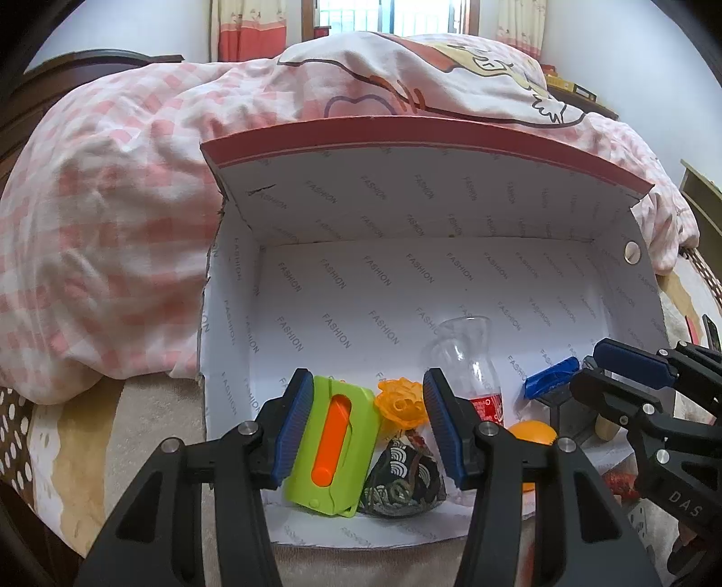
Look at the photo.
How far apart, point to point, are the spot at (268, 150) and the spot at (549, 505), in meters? About 0.159 meters, straight-line.
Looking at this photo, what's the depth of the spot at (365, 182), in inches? Looks like 5.0 inches.
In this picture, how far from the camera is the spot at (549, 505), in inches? Looks like 1.9 inches.
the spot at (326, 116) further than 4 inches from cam yes
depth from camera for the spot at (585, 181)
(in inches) The depth is 4.5 inches.
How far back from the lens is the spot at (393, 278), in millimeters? It's roughly 165 millimeters from the lens.
